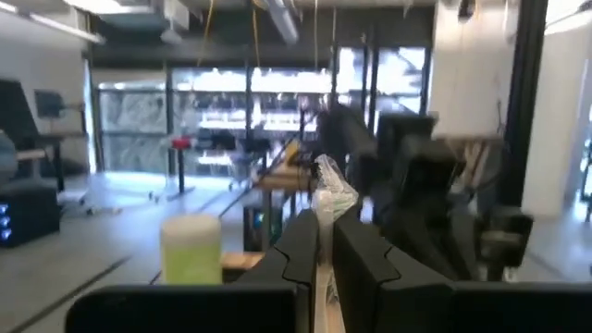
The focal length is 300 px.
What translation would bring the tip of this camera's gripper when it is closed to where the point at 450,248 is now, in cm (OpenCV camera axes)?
(11.2, 4.4, 12.9)

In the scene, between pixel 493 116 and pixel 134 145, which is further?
pixel 134 145

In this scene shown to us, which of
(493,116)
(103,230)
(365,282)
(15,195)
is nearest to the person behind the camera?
(365,282)

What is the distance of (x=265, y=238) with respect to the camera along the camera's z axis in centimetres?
224.0

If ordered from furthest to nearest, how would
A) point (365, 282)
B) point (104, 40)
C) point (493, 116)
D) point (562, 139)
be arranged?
1. point (104, 40)
2. point (493, 116)
3. point (562, 139)
4. point (365, 282)

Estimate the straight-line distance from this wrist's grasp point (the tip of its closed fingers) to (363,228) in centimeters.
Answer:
2.5

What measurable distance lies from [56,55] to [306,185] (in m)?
4.438

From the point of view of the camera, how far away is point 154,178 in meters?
4.779

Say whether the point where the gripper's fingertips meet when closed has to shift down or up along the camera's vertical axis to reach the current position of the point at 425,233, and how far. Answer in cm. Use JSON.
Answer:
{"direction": "down", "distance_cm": 3.3}

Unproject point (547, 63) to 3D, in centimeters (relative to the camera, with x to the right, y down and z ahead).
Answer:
(298.6, -126.9, 354.9)

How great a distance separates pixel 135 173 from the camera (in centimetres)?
482.8

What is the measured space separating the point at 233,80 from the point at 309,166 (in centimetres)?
283.6

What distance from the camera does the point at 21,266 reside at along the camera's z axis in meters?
2.475

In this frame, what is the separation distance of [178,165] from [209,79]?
1377mm

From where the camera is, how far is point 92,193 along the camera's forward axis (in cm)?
424.4

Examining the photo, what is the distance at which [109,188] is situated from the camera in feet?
14.936

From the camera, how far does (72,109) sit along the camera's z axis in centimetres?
381.4

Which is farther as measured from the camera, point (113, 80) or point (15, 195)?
point (113, 80)

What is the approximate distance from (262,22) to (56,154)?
326.2cm

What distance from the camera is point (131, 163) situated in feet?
15.827

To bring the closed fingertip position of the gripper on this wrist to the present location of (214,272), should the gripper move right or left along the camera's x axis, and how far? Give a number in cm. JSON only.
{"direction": "left", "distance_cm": 16.1}

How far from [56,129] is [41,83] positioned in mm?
813

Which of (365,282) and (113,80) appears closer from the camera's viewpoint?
(365,282)

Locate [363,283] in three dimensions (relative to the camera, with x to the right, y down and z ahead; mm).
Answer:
(15, 25, 66)

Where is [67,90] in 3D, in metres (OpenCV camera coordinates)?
(-3.318, -1.142, 4.275)

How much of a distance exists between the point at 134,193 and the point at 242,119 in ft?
6.389

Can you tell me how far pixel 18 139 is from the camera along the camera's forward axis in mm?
3175
